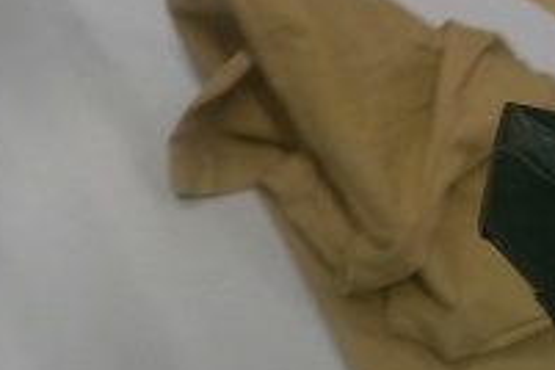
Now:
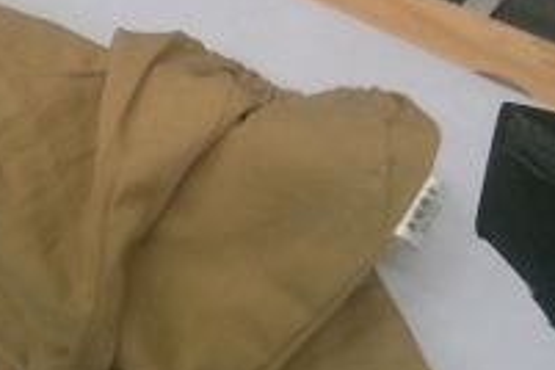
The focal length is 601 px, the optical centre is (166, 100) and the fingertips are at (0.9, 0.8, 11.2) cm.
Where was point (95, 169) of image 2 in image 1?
[433, 119]
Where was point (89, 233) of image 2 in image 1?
[424, 164]
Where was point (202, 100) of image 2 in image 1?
[529, 89]
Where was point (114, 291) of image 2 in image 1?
[435, 212]
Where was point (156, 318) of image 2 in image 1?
[451, 250]
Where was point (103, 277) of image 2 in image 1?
[429, 199]
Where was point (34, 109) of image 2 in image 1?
[389, 62]
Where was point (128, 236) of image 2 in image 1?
[451, 175]
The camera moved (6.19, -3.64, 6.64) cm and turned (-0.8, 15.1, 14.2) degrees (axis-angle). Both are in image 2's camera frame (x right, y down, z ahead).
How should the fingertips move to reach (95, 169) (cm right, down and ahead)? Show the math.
In image 1: (433, 119)
Lens distortion: small
With the camera's turn undone = (433, 119) rotated by (0.8, -15.1, -14.2) degrees = (257, 67)
Disparity in x = 257 − 95 = 162 px
Pixels from centre = 257 − 166 = 91 px
Depth = (focal length × move right − pixels from centre × move ahead) / disparity = (601 × 6.19 − 91 × 6.64) / 162 = (3720.19 − 604.24) / 162 = 3115.95 / 162 = 19.2 cm
Right of the camera = (x − centre x) × depth / focal length = (95 − 166) × 19.2 / 601 = -2.3 cm
Down from the camera = (y − centre y) × depth / focal length = (169 − 100) × 19.2 / 601 = 2.2 cm
From the fingertips = (right, down, depth) − fingertips = (-2.3, 2.2, 19.2) − (0.9, 0.8, 11.2) = (-3.2, 1.4, 8.0) cm
Would the fingertips close on that exact spot? no
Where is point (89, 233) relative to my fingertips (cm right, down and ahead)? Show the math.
In image 1: (424, 164)
Lens distortion: small
With the camera's turn undone = (424, 164) rotated by (0.8, -15.1, -14.2) degrees = (259, 109)
Disparity in x = 259 − 89 = 170 px
Pixels from centre = 259 − 166 = 93 px
Depth = (focal length × move right − pixels from centre × move ahead) / disparity = (601 × 6.19 − 93 × 6.64) / 170 = (3720.19 − 617.52) / 170 = 3102.67 / 170 = 18.3 cm
Right of the camera = (x − centre x) × depth / focal length = (89 − 166) × 18.3 / 601 = -2.3 cm
Down from the camera = (y − centre y) × depth / focal length = (233 − 100) × 18.3 / 601 = 4.0 cm
From the fingertips = (right, down, depth) − fingertips = (-2.3, 4.0, 18.3) − (0.9, 0.8, 11.2) = (-3.2, 3.2, 7.1) cm
Would the fingertips close on that exact spot? no
